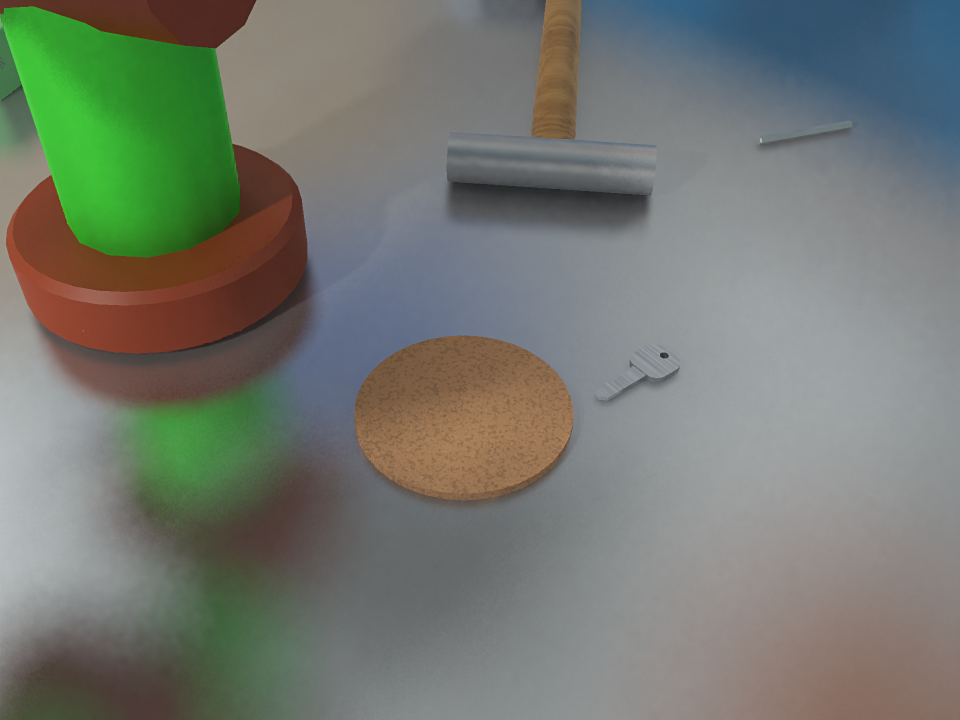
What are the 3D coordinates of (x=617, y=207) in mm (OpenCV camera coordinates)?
(73, -81, 517)

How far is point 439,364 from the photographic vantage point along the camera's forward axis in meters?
0.420

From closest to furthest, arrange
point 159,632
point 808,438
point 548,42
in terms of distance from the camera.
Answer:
point 159,632, point 808,438, point 548,42

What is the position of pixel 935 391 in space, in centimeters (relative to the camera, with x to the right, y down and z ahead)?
(19.7, 1.4, 41.9)

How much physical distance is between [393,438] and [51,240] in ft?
0.593

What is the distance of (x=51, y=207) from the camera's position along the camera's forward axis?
447mm

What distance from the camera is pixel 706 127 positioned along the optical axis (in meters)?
0.581

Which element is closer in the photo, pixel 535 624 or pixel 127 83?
pixel 535 624

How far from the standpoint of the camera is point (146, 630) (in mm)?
327

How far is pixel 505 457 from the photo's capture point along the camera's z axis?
0.381 metres

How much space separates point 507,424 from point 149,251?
172 millimetres

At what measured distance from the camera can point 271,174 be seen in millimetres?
471

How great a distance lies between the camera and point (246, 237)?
43.2 cm

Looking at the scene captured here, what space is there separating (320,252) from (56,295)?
0.417ft

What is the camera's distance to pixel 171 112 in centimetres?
38.5

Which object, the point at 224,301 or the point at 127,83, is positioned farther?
the point at 224,301

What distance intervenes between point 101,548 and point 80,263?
0.434 ft
